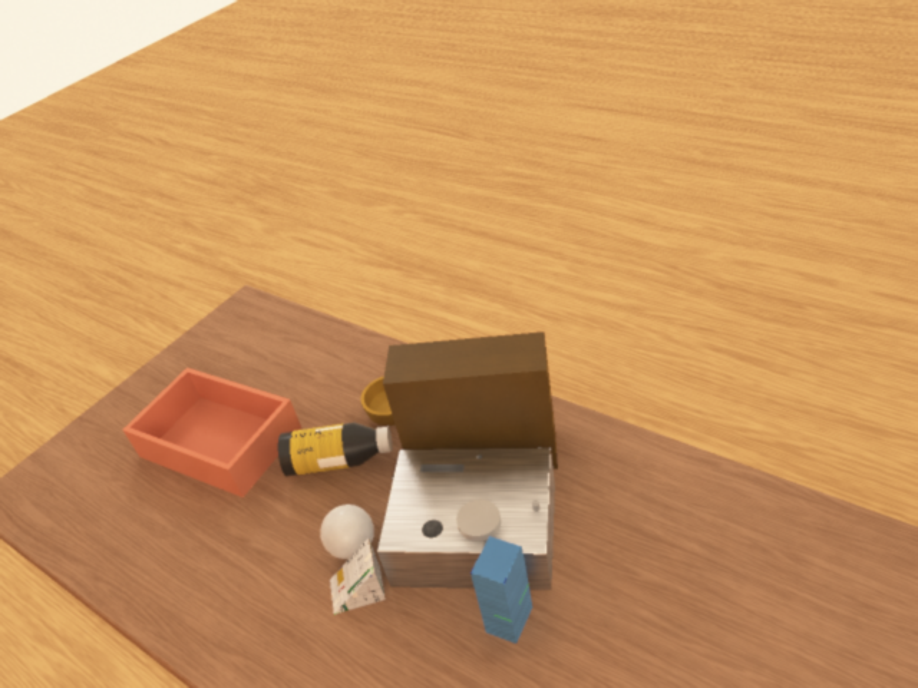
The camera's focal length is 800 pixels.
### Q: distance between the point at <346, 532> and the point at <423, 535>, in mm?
84

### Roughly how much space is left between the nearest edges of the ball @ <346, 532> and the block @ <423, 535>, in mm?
23

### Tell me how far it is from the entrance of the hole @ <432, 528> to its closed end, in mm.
25

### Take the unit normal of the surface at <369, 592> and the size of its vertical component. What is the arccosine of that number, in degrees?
90

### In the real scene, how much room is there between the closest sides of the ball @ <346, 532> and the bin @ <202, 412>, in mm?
139

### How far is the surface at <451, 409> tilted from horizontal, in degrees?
90

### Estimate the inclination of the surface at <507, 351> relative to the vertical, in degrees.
90

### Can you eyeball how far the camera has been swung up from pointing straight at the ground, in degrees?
49

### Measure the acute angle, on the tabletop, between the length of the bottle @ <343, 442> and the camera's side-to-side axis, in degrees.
3

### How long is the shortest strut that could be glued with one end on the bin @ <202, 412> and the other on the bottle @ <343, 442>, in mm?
15

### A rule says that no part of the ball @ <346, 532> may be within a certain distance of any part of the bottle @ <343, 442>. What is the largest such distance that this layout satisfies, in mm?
73

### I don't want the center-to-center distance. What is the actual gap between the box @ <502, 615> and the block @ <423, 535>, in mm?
9

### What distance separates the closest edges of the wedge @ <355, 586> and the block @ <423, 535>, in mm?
8

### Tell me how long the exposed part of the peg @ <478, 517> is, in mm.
9

